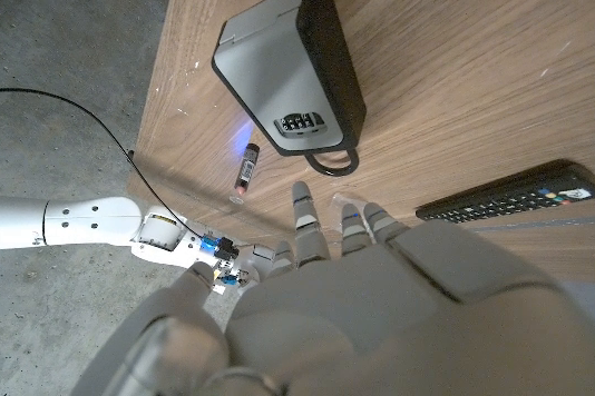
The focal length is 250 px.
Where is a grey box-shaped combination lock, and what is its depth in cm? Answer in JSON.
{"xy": [283, 67], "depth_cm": 17.2}
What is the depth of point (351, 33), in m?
0.179
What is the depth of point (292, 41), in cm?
15.4
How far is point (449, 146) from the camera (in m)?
0.247
